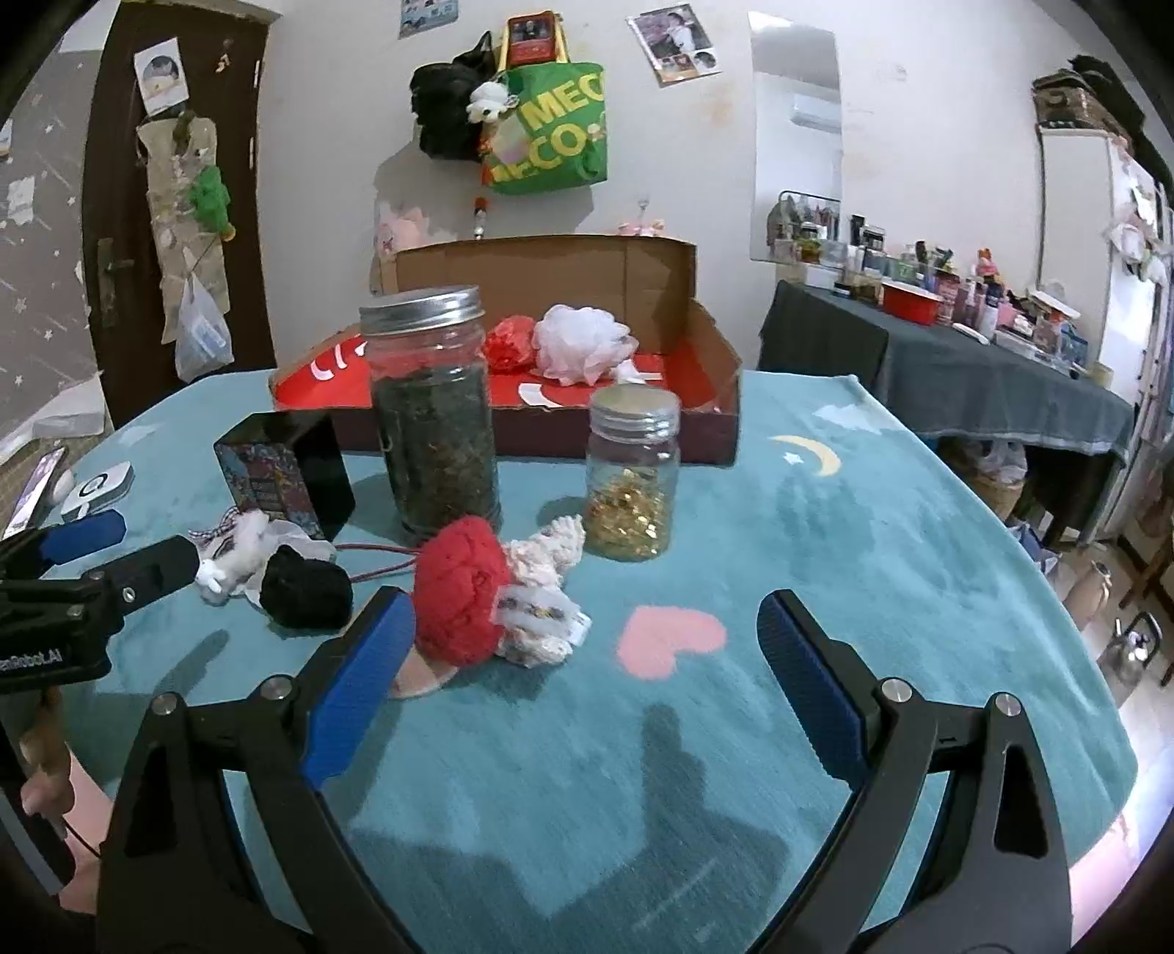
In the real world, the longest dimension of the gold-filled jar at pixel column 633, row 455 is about 8.5 cm.
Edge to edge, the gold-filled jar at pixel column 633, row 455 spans 4.2 cm.
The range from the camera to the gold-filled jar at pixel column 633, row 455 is 19.6 cm.
